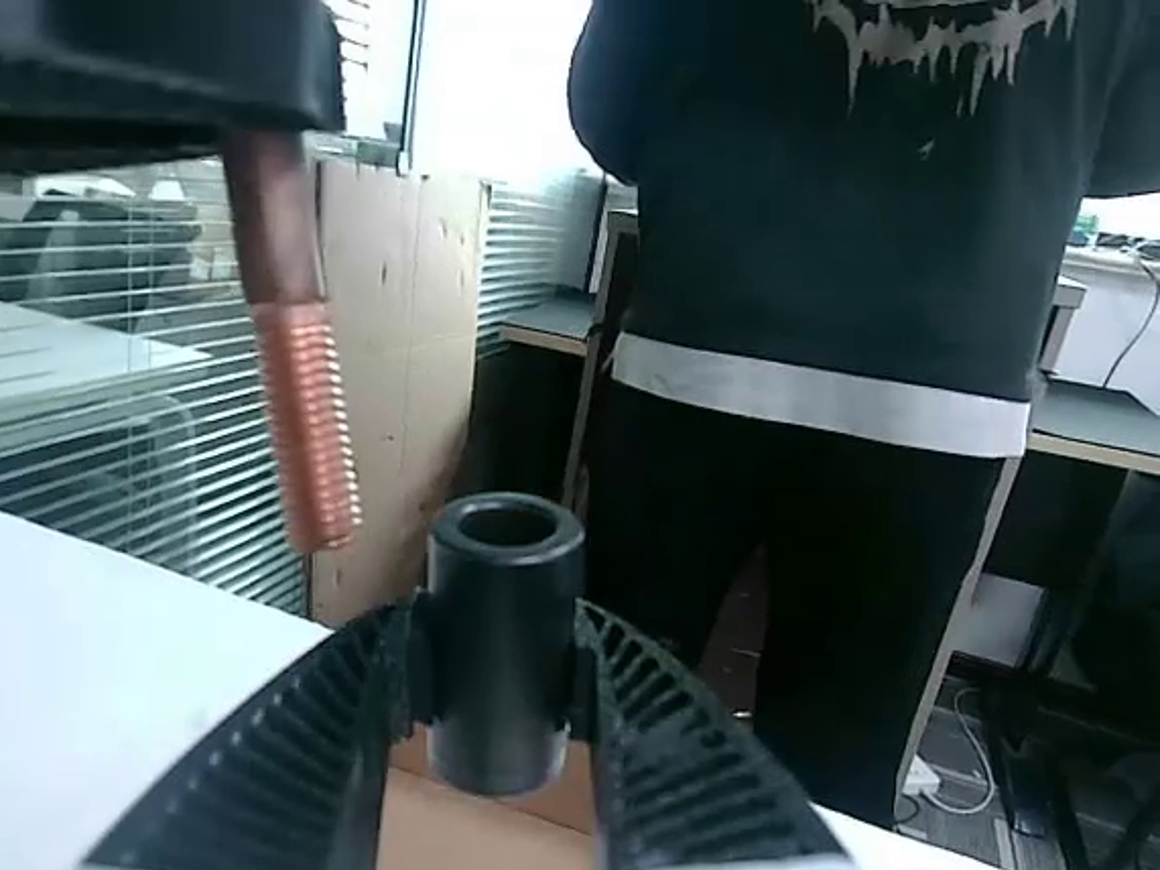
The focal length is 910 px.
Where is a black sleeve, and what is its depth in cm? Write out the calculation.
Pixel: (504, 641)
Opposite edges: (491, 795), (510, 493)
Span in pixels = √((510 − 491)² + (795 − 493)²) = 303 px
Physical span ≈ 4.6 cm
Distance from the camera = focal length × physical span ÷ span in pixels = 910 × 4.6 ÷ 303 = 13.8 cm
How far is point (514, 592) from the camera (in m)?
0.125
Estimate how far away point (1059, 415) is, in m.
1.664
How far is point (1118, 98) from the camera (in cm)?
78.3
